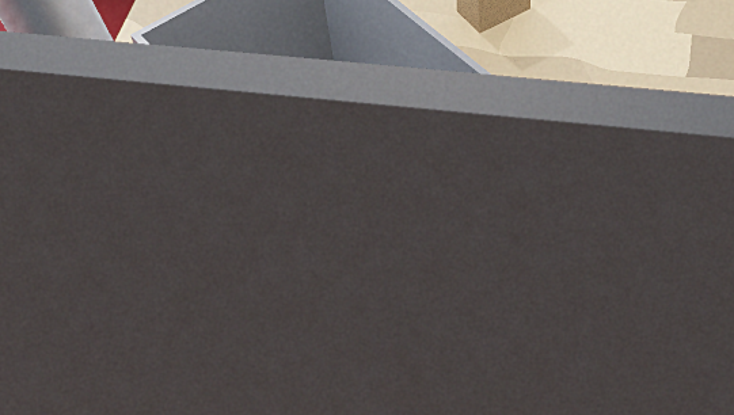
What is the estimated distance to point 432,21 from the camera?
137.9cm

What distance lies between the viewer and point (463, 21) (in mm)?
1375

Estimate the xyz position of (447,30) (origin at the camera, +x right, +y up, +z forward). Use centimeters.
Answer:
(8.4, 18.5, 136.8)

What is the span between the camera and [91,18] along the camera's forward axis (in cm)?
86.6

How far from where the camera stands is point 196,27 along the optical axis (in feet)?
3.89

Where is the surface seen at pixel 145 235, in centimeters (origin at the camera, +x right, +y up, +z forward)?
(-9.4, -1.2, 56.6)

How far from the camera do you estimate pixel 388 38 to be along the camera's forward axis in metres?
1.19

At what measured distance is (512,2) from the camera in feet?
4.44

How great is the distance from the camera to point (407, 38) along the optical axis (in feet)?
3.80

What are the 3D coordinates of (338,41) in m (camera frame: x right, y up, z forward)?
(-0.028, 0.163, 1.291)

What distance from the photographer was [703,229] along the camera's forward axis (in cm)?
48.4

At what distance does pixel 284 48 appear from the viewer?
1.27m
